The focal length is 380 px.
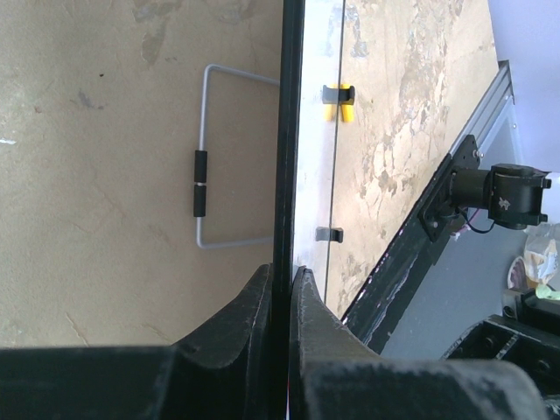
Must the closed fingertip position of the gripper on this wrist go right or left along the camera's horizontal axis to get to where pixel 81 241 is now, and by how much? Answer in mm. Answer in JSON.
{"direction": "left", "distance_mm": 140}

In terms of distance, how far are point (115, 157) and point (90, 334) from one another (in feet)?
0.43

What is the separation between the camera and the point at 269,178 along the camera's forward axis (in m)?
0.37

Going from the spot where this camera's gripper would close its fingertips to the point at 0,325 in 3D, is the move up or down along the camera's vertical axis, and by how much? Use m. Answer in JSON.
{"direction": "down", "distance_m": 0.048}

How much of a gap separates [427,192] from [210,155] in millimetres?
379

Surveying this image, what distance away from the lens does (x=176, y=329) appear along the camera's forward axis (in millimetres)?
329

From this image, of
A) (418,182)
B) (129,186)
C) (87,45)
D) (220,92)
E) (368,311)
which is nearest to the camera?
(87,45)

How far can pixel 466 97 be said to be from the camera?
0.62 metres

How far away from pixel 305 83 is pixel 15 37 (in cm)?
21.3

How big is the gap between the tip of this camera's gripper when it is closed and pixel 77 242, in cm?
18.7

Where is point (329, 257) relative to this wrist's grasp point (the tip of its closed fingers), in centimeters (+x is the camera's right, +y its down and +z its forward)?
(5.8, 3.2, 30.0)

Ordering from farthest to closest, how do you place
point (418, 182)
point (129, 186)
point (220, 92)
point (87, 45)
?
point (418, 182) > point (220, 92) > point (129, 186) > point (87, 45)

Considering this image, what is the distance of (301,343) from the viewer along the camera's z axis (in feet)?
0.25

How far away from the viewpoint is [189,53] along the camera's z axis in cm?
30.0

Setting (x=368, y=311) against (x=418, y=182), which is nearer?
(x=368, y=311)

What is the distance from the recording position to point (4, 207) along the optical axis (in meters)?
0.24

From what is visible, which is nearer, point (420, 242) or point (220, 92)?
point (220, 92)

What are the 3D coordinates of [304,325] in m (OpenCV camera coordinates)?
(0.006, 0.027, 0.087)

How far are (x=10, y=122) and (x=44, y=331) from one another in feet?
0.45

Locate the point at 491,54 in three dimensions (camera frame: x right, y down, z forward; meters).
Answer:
(0.385, -0.283, 0.658)

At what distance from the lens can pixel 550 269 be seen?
0.91 meters

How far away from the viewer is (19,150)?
0.790ft

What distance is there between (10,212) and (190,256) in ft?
0.43

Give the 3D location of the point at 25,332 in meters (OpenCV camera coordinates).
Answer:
(-0.168, 0.081, 0.257)

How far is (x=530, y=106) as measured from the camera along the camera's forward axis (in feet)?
2.39

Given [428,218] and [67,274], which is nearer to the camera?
[67,274]

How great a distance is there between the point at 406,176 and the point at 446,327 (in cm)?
33.9
